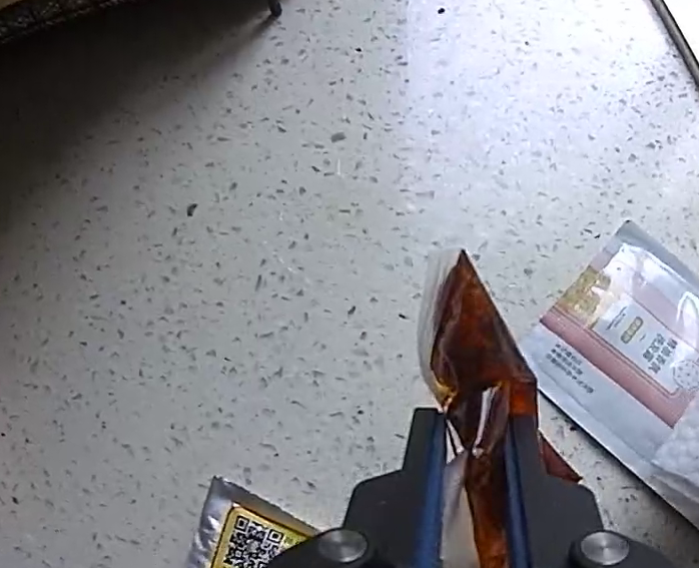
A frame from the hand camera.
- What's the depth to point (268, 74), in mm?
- 203 mm
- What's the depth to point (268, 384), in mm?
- 167 mm
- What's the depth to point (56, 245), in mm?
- 189 mm
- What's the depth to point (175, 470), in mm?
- 162 mm
